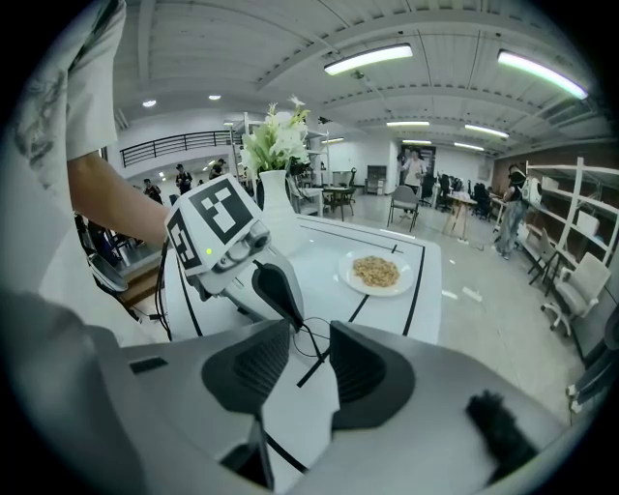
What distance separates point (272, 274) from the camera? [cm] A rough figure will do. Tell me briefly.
In this image, the depth of point (272, 274) is roughly 19 cm.
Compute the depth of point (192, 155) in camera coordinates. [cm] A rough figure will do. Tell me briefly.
The estimated depth of point (192, 155) from the camera is 394 cm.
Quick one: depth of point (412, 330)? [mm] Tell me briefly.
Point (412, 330) appears at a camera distance of 168 mm.
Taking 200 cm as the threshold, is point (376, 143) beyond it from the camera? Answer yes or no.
Yes.
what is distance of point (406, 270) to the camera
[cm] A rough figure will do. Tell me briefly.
The estimated depth of point (406, 270) from the camera is 27 cm.
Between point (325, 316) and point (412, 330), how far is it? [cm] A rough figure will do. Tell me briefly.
From point (412, 330) to point (325, 316) it is 13 cm.
